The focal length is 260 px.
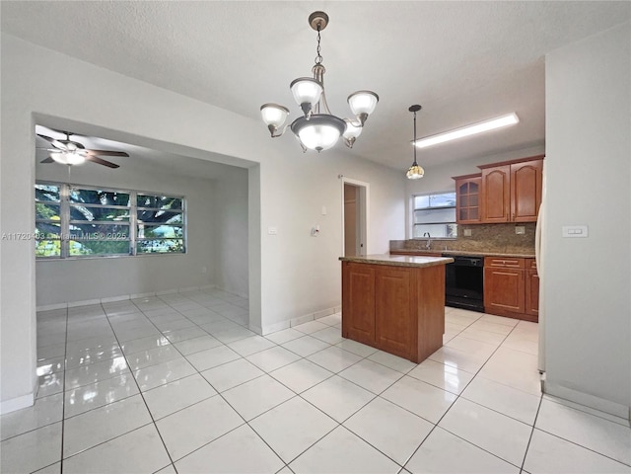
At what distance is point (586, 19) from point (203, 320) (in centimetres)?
485

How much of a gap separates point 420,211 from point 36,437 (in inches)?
241

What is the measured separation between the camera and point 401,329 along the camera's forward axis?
2527 mm

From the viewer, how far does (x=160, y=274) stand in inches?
214

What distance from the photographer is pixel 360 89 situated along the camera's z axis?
8.30 feet

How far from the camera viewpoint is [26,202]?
1865 millimetres

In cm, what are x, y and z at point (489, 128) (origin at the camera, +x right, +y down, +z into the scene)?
(221, -137, 324)

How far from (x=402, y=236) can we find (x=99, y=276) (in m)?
6.12

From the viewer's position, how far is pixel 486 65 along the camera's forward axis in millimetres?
2170

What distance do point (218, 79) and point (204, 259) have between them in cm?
461

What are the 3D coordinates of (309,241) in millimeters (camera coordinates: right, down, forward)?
(-95, 66, 3771)

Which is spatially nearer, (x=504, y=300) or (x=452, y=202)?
(x=504, y=300)

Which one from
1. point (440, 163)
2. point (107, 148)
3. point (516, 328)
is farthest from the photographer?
point (440, 163)

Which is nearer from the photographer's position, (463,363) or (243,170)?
(463,363)

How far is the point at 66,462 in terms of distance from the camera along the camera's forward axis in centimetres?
138

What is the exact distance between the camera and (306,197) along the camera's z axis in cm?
372

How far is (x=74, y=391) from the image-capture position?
204 cm

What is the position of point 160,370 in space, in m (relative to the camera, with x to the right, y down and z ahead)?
(-1.43, 1.23, 2.35)

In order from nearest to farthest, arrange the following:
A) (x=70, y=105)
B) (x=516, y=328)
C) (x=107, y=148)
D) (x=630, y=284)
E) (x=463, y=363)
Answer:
(x=630, y=284) < (x=70, y=105) < (x=463, y=363) < (x=516, y=328) < (x=107, y=148)

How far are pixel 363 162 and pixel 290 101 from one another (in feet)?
7.49

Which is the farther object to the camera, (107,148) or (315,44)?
(107,148)

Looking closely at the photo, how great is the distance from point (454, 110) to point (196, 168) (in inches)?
175

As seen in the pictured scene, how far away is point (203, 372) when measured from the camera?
90.6 inches
